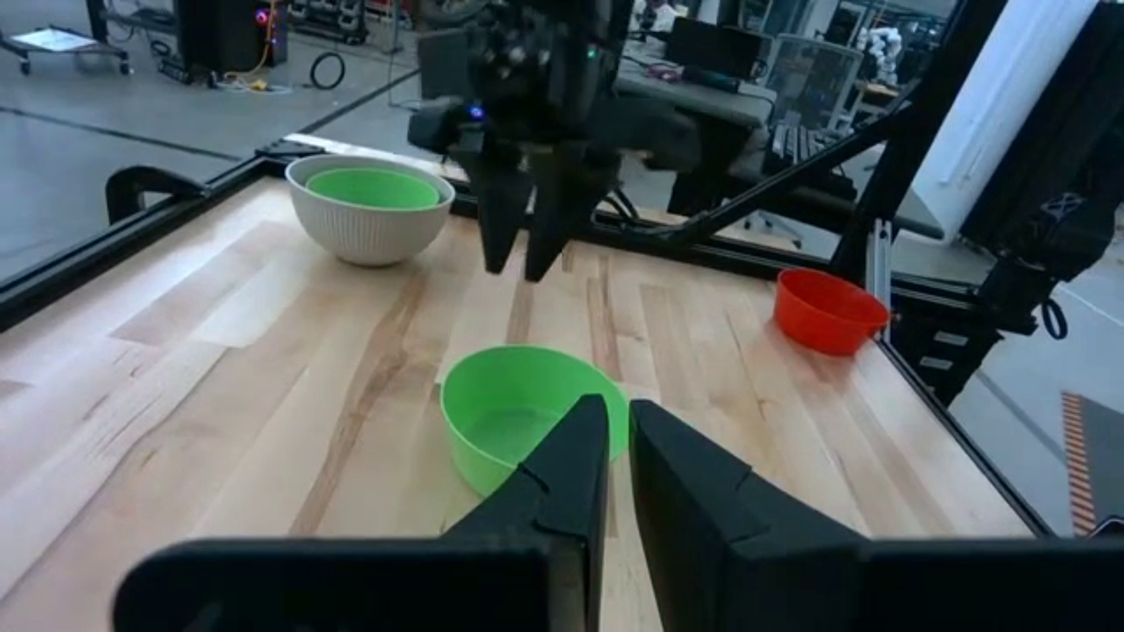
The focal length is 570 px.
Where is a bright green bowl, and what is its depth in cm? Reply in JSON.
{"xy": [513, 387], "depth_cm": 40.2}
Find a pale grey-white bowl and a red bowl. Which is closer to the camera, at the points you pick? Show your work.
Pale grey-white bowl: at (373, 236), depth ≈ 48.9 cm
Red bowl: at (836, 330), depth ≈ 57.5 cm
Comparison: 48.9 < 57.5
Closer to the camera: pale grey-white bowl
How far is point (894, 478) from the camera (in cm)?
43.3
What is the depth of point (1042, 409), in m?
2.444
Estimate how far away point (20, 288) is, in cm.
38.2
